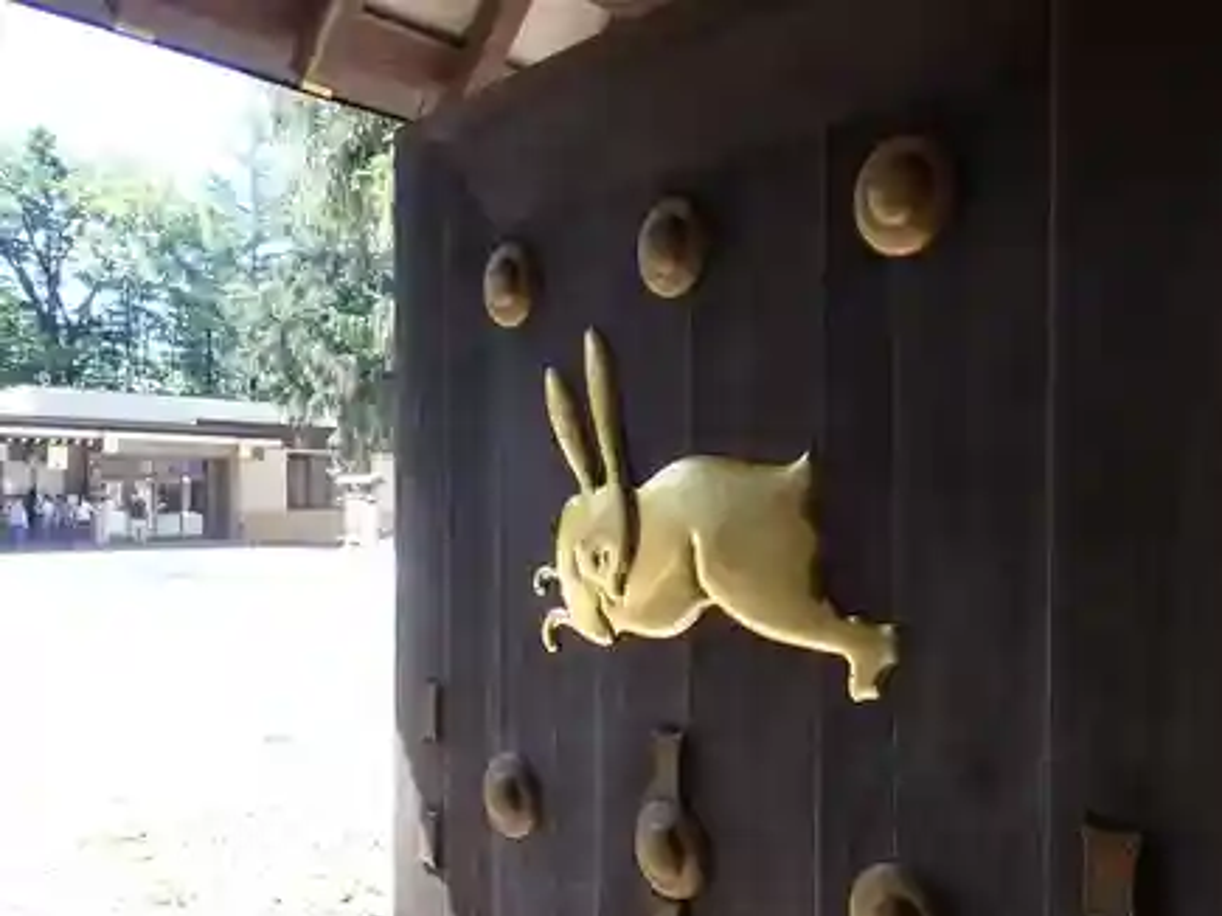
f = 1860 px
Query: Camera distance of the golden rabbit ornament at (689, 546)? A rough figure will do. Spell it out.
Result: One hundred eighty-one centimetres.
